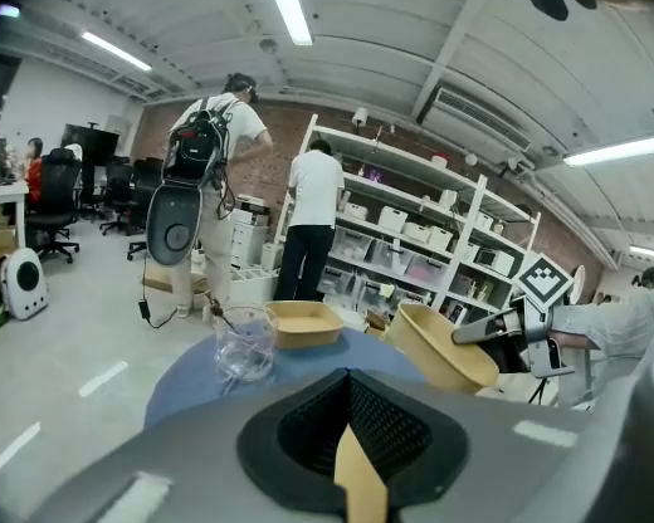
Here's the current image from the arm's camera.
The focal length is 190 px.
What's the camera depth reading for pixel (340, 103)? Use m. Answer: 2.20m
What's the camera depth reading for pixel (460, 201)? Use m. Answer: 2.14m
What's the camera depth reading for pixel (262, 111)? Use m. Answer: 2.47m
What's the camera depth reading for pixel (372, 110)? Use m. Answer: 2.11m
What's the camera depth reading for pixel (195, 304)? Use m. Answer: 1.31m
What's the camera depth reading for pixel (296, 209)? Use m. Answer: 1.47m
Guess how far pixel (317, 113) is from the lens. Use m. Answer: 2.37m
How far apart, point to point, are pixel (460, 201) and pixel (262, 111)? Use m. Answer: 3.13m
